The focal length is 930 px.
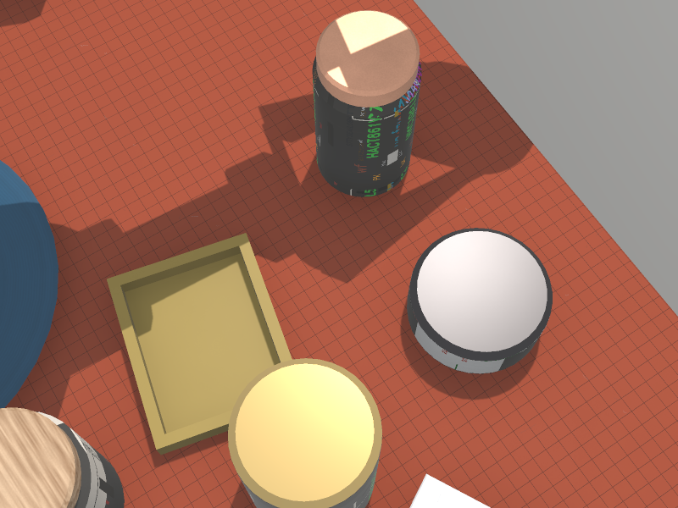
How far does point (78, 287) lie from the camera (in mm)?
590

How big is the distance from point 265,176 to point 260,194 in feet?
0.045

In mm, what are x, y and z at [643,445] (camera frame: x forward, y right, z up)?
(548, 180, -113)

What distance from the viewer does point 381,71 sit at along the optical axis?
50.8cm

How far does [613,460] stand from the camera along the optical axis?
1.788 feet

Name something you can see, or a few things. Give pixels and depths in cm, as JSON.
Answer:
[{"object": "tray", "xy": [197, 337], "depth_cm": 57.3}, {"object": "can", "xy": [306, 437], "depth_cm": 44.0}, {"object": "jar", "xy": [365, 102], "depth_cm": 50.9}]

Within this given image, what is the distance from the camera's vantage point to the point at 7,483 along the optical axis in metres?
0.439

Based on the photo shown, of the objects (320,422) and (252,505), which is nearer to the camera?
(320,422)

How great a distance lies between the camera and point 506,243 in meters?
0.563

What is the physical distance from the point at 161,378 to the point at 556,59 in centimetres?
49.7

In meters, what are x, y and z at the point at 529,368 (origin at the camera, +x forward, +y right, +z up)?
(0.567, 0.116, -0.070)

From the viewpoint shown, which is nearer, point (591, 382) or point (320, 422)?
point (320, 422)

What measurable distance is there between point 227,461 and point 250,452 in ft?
0.374

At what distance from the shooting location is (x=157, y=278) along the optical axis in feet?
1.919

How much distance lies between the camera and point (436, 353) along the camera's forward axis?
21.87 inches

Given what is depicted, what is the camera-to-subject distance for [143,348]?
570mm

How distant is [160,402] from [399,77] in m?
0.237
